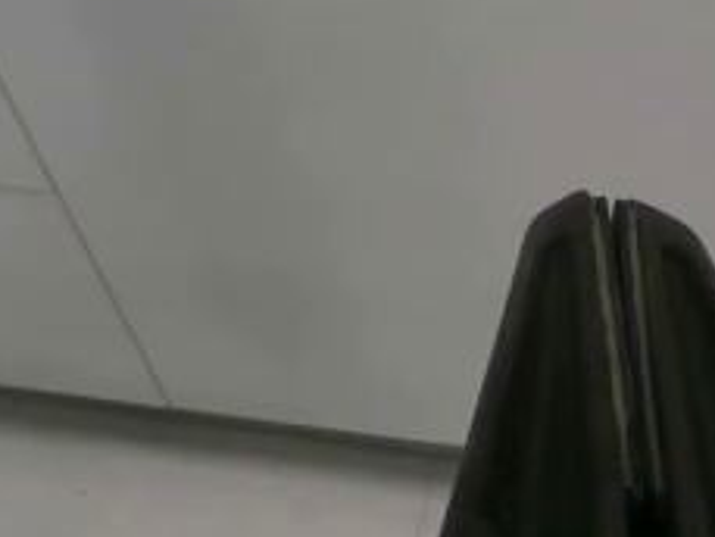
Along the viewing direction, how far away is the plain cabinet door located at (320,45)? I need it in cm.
That's 43.8 centimetres.
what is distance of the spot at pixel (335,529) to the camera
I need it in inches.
The depth is 28.6 inches.
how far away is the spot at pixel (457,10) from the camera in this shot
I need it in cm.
Somewhere near 40.5 centimetres.
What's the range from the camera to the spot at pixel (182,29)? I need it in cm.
About 45.0 centimetres.
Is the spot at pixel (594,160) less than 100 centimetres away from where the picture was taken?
Yes.
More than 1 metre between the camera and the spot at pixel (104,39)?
No.
